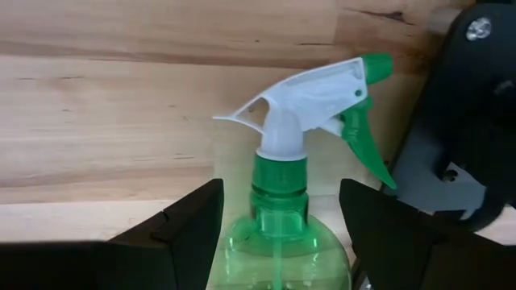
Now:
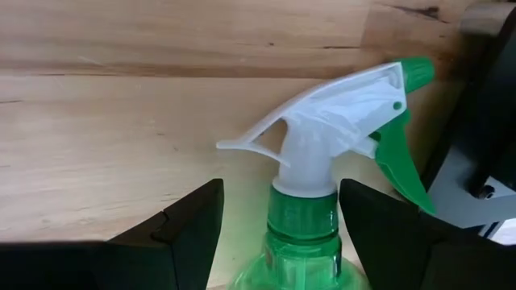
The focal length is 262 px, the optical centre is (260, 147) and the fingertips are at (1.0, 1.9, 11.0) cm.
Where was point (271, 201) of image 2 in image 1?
[254, 164]
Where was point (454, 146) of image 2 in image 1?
[415, 130]
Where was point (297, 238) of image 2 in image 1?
[275, 193]
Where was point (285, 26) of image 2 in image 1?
[268, 27]
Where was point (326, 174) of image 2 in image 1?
[299, 144]
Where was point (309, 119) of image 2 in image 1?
[284, 100]
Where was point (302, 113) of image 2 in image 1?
[278, 95]
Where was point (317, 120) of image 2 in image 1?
[290, 101]
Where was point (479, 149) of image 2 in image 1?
[442, 136]
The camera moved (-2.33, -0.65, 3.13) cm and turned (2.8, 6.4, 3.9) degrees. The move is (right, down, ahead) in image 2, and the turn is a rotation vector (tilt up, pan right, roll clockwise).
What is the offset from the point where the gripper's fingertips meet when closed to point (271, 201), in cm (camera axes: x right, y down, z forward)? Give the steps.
In image 1: (254, 164)
Lens distortion: small
With the camera's turn undone = (254, 164) rotated by (-2.8, -6.4, -3.9) degrees = (226, 178)
Parallax in x = 226 - 271 = -45 px
Pixels from centre = 226 - 260 = -34 px
Depth = (focal length · move right - pixels from centre · move ahead) / parallax = (262 · (-2.33) - (-34) · 3.13) / (-45) = (-610.46 - (-106.42)) / (-45) = -504.04 / (-45) = 11.2 cm
Right of the camera = (x - centre x) · depth / focal length = (271 - 260) · 11.2 / 262 = 0.5 cm
Down from the camera = (y - centre y) · depth / focal length = (201 - 147) · 11.2 / 262 = 2.3 cm
Offset = (right, down, depth) - fingertips = (0.5, 2.3, 11.2) - (1.0, 1.9, 11.0) = (-0.5, 0.4, 0.2) cm
Between the fingers? yes
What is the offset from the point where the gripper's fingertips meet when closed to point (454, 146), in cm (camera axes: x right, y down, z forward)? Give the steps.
In image 1: (415, 130)
Lens distortion: small
With the camera's turn undone = (415, 130) rotated by (-2.8, -6.4, -3.9) degrees = (376, 135)
Parallax in x = 376 - 454 = -78 px
Pixels from centre = 376 - 260 = 116 px
Depth = (focal length · move right - pixels from centre · move ahead) / parallax = (262 · (-2.33) - 116 · 3.13) / (-78) = (-610.46 - 363.08) / (-78) = -973.54 / (-78) = 12.5 cm
Right of the camera ≈ 9.4 cm
Down from the camera ≈ -0.1 cm
Offset = (right, down, depth) - fingertips = (9.4, -0.1, 12.5) - (1.0, 1.9, 11.0) = (8.4, -2.0, 1.5) cm
Between the fingers? no
